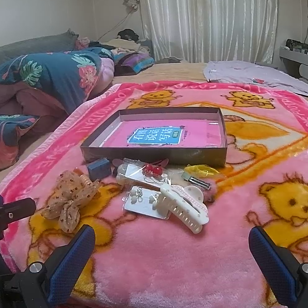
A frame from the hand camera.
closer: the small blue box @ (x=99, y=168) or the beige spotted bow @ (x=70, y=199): The beige spotted bow
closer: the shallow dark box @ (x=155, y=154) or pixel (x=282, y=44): The shallow dark box @ (x=155, y=154)
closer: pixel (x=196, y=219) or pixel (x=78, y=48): Pixel (x=196, y=219)
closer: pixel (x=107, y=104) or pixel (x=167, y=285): Pixel (x=167, y=285)
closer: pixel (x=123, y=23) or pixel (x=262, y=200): Pixel (x=262, y=200)
